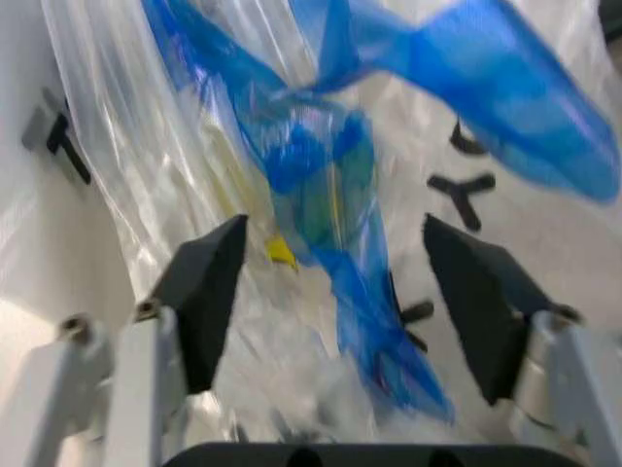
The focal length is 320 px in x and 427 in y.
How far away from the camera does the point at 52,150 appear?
14.3 cm

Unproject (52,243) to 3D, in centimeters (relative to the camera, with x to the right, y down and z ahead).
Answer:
(-11.5, 0.2, 14.1)

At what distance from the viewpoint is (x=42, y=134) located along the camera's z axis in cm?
13.8

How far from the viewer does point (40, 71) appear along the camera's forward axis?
0.14 m

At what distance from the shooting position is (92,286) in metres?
0.16

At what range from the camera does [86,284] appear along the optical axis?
0.520 ft

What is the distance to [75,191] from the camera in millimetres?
154

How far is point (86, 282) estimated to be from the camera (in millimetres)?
158

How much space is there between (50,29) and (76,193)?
0.184 ft

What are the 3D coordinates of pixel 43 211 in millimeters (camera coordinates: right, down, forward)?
(-116, -8, 137)

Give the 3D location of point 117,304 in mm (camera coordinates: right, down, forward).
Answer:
(-111, 29, 182)

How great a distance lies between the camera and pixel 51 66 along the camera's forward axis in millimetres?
145

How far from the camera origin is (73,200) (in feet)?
0.50
